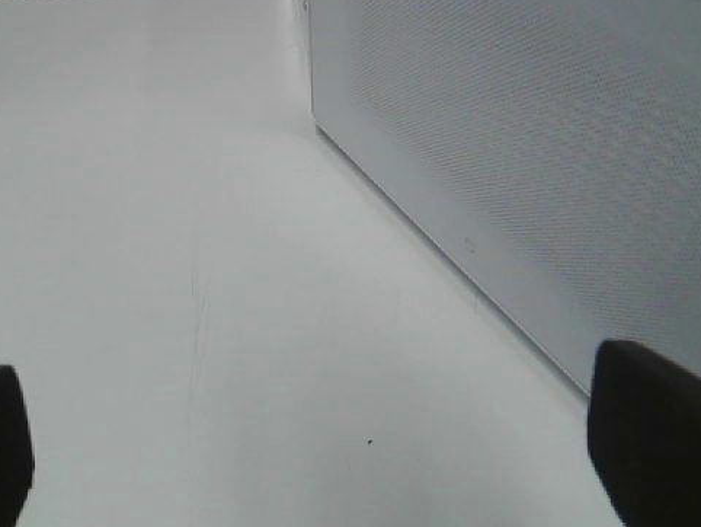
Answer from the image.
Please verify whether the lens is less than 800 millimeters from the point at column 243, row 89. Yep
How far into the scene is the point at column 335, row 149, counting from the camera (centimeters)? 52.8 centimeters
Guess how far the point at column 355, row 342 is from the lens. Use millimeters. 423 millimeters
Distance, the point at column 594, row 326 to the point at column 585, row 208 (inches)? 2.7 inches
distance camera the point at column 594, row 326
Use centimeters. 36.3 centimeters
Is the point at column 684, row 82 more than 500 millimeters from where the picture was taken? Nope
